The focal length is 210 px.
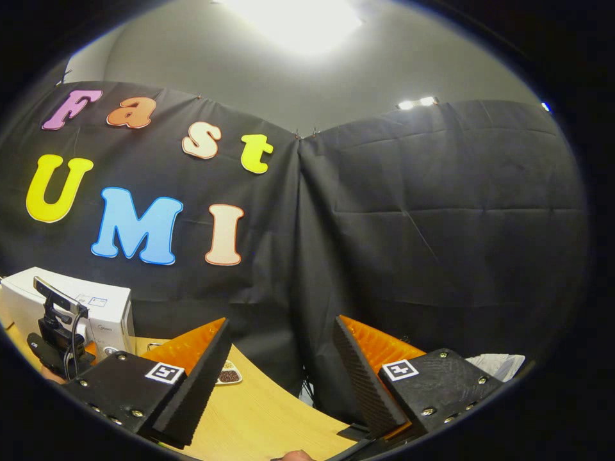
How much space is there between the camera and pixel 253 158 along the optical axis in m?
0.968

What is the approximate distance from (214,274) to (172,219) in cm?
31.6

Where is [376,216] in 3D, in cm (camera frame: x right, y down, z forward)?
(27.7, -6.3, 78.9)

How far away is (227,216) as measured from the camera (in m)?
0.847

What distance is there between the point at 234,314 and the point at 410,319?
2.399ft

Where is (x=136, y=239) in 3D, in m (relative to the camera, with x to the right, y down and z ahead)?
(-0.628, 0.036, 0.563)

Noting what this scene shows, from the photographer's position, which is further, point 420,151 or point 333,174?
point 333,174

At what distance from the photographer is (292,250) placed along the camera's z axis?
3.225ft

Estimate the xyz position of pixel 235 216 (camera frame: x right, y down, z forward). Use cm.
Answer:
(-32.1, -7.1, 87.4)

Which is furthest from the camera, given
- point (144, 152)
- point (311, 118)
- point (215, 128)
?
point (311, 118)

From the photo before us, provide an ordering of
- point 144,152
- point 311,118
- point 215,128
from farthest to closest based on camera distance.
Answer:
point 311,118 > point 215,128 > point 144,152

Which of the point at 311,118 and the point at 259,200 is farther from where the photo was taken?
the point at 311,118

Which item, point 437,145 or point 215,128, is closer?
point 437,145

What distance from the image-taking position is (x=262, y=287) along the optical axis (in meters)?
0.905

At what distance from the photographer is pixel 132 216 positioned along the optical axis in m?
0.556

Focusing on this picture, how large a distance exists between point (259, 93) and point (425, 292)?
1.776 meters

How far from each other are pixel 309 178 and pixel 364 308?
0.768 metres

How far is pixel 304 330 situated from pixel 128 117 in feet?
4.478

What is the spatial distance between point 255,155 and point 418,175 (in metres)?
0.781

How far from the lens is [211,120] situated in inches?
31.83

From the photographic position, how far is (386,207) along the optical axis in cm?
76.9

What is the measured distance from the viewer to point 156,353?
0.072 meters

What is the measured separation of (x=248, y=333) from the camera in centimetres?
81.5
